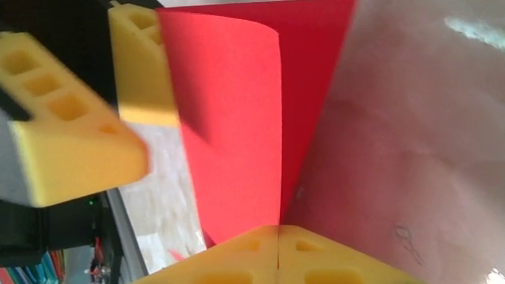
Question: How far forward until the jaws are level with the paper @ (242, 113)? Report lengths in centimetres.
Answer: It's 1.9 cm.

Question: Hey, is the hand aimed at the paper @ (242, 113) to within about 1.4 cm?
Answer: No

